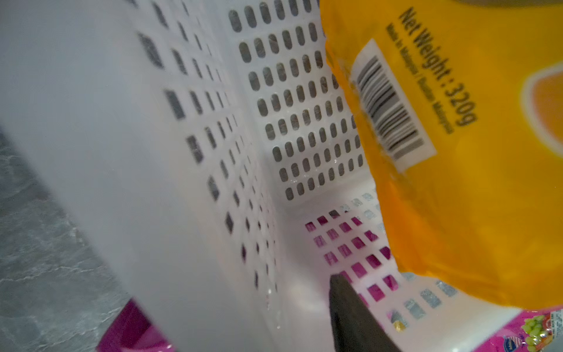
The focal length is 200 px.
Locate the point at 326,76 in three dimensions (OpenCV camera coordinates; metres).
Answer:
(0.030, -0.063, 0.138)

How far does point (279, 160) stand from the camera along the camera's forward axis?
14.7 centimetres

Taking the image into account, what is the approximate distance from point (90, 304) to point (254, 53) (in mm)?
191

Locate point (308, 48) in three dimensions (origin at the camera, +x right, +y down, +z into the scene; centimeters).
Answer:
(1.6, -7.5, 12.7)

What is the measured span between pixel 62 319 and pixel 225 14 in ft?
0.69

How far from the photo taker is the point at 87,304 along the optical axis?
0.441 feet

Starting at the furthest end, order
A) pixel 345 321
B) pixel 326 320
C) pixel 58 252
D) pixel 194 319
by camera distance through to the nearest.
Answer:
pixel 58 252 → pixel 326 320 → pixel 345 321 → pixel 194 319

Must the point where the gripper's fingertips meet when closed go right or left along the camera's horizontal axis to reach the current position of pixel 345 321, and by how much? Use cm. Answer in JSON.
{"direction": "right", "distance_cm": 2.0}

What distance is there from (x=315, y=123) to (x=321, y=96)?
1.8 cm

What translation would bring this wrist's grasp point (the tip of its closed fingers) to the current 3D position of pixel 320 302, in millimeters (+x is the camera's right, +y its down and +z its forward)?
(18, 10, 3)

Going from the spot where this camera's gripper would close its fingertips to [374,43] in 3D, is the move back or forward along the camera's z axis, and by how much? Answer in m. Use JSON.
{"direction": "back", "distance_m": 0.022}

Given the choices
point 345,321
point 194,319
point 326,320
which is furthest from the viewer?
point 326,320

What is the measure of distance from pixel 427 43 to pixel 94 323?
0.24 metres

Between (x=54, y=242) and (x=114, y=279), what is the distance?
40 millimetres

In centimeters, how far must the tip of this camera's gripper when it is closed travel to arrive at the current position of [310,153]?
9.0

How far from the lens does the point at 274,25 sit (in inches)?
4.70

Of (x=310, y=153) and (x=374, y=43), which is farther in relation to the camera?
(x=310, y=153)

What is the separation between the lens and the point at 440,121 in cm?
6.4

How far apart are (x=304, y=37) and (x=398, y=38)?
7.6 cm

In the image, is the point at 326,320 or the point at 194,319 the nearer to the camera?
the point at 194,319

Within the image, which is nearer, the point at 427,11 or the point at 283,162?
the point at 427,11

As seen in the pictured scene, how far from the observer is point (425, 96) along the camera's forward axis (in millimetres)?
63

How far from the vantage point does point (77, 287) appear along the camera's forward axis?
0.13 metres

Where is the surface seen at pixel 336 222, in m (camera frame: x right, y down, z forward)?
(0.038, 0.033, 0.144)

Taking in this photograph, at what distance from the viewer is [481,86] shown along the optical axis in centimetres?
5.8

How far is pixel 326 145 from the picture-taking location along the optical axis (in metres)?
0.16

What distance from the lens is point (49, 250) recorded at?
121 millimetres
